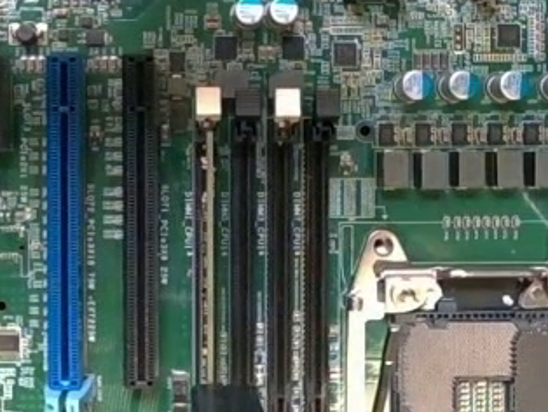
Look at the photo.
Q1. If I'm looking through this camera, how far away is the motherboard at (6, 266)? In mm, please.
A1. Maybe 186 mm.

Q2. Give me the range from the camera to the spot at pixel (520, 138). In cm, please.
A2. About 20.3 cm from the camera.

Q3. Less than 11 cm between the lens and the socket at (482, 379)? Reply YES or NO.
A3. NO

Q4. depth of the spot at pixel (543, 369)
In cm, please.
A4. The depth is 20.8 cm.

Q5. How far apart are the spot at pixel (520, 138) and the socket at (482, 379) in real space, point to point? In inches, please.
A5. Somewhere around 2.7 in.

